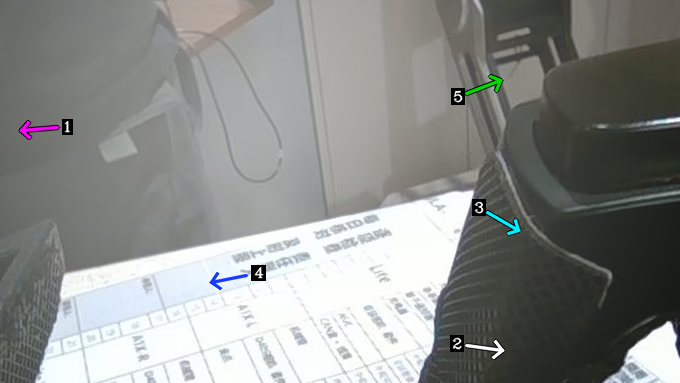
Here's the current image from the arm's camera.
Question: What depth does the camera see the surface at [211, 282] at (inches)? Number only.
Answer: 16.0

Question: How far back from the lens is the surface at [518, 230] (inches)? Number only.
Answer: 3.4

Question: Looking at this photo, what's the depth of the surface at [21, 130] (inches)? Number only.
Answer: 18.4

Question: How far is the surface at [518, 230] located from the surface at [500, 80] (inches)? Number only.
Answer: 51.2

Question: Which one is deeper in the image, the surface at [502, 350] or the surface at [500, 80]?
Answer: surface at [500, 80]

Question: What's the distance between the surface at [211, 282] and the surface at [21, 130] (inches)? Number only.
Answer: 6.2

